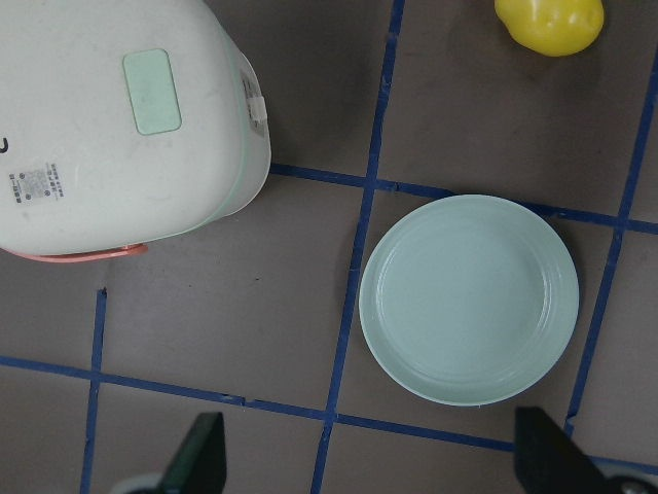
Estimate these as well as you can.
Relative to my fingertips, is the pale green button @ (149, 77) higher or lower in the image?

Higher

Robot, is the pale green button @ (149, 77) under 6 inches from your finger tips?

No

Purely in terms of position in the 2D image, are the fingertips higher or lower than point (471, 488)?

Higher

